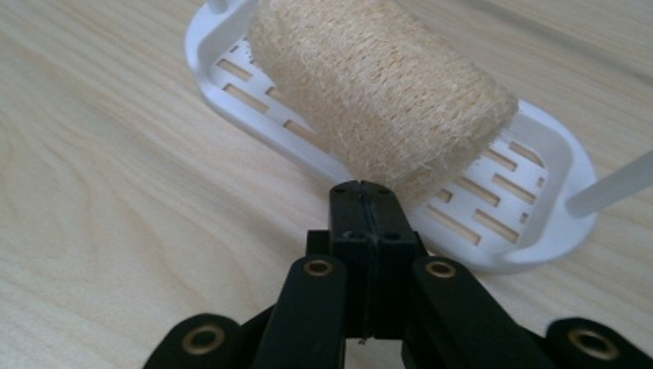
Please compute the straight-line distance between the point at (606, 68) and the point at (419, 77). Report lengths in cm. Around 12.6 cm
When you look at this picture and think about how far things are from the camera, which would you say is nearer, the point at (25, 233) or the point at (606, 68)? The point at (25, 233)
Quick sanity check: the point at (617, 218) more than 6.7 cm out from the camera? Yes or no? Yes
